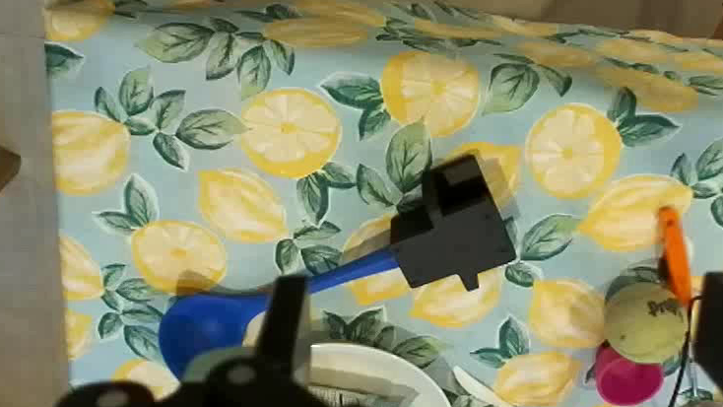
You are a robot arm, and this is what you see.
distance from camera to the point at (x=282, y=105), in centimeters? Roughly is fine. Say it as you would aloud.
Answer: Fifty-five centimetres
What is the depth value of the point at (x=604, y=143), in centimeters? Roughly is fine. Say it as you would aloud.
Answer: Fifty-seven centimetres
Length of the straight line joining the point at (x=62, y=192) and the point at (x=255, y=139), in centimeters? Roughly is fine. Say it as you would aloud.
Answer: Sixteen centimetres
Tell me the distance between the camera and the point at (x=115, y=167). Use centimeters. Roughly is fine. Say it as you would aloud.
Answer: Fifty-eight centimetres
